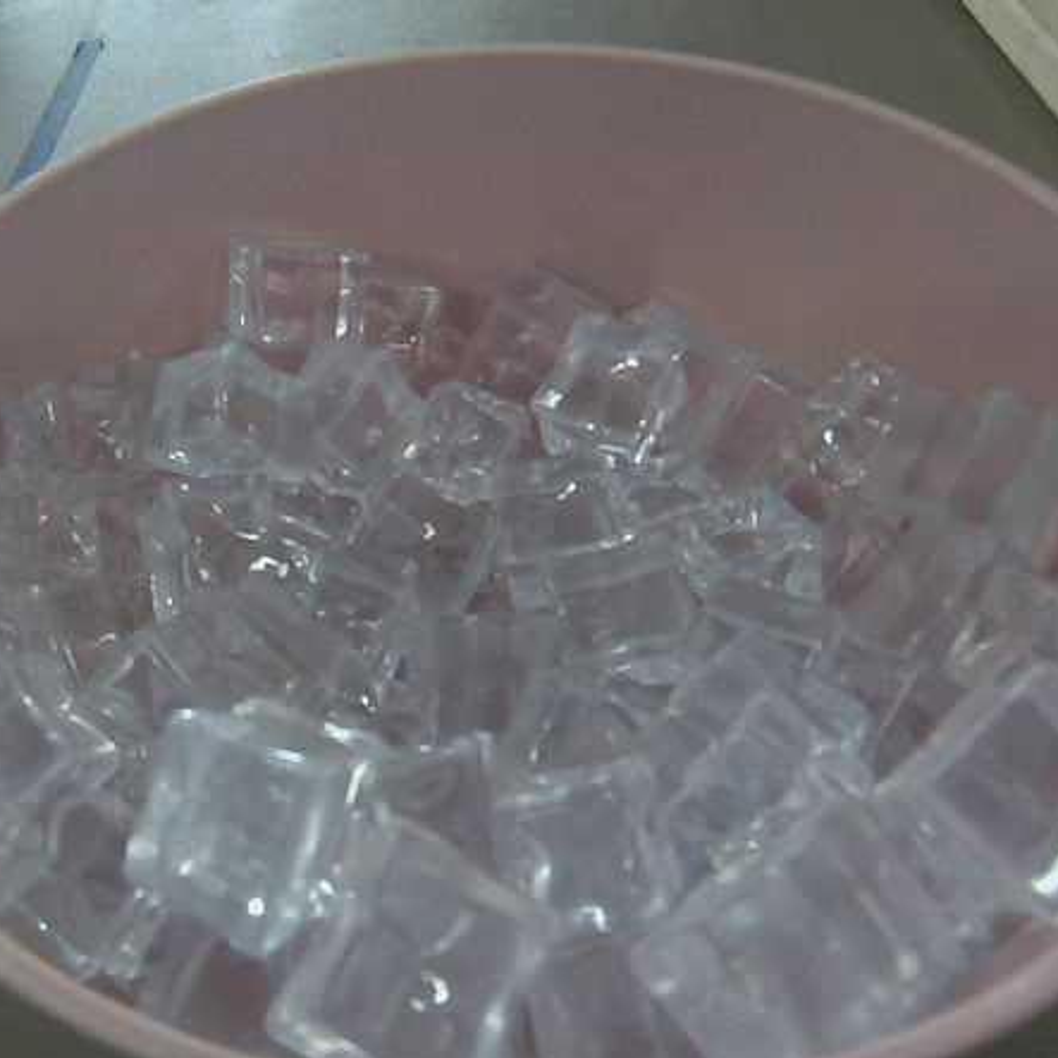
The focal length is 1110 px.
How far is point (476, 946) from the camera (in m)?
0.122
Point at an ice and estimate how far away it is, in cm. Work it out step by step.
Pixel: (454, 973)
Edges: (322, 923), (510, 1017)
Span in the image = sqrt((510 - 322)**2 + (1017 - 923)**2) = 210 px
Actual span ~ 2.3 cm
Distance from the camera = focal length * actual span / span in the image = 1110 * 2.3 / 210 = 12.2 cm
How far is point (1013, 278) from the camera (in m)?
0.189
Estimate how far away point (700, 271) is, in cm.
22.7
